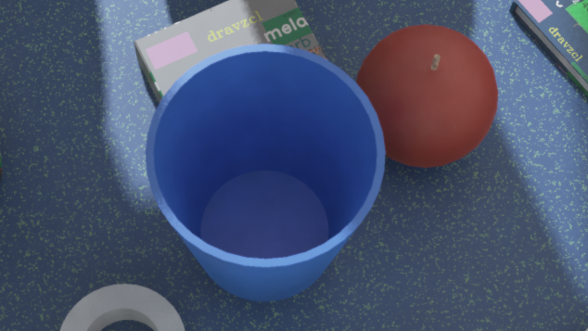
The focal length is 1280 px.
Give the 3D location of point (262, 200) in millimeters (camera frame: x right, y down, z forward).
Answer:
(-14, 15, 561)

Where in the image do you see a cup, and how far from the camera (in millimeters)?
(264, 166), 563 millimeters

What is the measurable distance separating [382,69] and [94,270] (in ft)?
0.494

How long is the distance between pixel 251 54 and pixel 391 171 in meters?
0.114

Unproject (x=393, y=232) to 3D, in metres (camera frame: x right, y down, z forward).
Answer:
(0.044, 0.029, 0.561)

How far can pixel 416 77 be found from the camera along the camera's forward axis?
527 mm

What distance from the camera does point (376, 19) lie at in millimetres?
599

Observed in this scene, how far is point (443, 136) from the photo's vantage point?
0.530 m

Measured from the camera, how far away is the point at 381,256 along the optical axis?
557 mm

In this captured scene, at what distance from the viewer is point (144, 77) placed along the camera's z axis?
585 millimetres

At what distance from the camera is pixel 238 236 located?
555mm

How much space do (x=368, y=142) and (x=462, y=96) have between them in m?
0.064

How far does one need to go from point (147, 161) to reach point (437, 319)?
0.155 metres

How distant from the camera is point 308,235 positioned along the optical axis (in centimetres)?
55.6

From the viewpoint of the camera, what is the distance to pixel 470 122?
1.743ft
